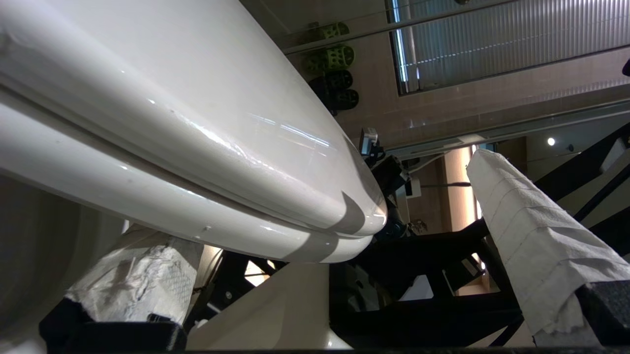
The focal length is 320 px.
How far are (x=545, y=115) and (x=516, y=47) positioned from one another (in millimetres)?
696

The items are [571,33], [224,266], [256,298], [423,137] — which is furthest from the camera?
[571,33]

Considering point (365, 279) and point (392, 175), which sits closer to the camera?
point (365, 279)

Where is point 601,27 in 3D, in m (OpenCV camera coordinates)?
(1.360, -0.742, 1.506)

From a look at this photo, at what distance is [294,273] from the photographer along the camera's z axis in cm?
32.6

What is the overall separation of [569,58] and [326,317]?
194.6 cm

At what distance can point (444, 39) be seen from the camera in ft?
5.323

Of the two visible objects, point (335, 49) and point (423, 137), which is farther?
point (335, 49)

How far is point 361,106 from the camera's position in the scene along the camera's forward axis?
1.736 meters

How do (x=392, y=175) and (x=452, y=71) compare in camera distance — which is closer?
(x=392, y=175)

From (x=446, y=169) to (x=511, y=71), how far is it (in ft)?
2.081

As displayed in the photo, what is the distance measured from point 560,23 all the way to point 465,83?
492 mm

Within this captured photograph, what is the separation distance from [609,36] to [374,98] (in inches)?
44.46

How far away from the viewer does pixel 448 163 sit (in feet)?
5.013

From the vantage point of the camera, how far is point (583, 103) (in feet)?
3.501

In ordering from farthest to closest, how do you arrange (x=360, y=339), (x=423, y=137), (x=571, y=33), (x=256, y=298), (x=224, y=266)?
(x=571, y=33)
(x=423, y=137)
(x=224, y=266)
(x=256, y=298)
(x=360, y=339)

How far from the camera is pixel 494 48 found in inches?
62.87

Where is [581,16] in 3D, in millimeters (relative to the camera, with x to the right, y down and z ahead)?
(1268, -794, 1506)

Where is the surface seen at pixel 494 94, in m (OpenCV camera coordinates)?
(0.922, -0.457, 1.632)

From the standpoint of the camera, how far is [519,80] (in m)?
1.597

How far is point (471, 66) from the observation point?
163.2 cm

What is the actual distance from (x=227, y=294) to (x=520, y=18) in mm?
1837

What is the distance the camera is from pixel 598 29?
1.510 metres
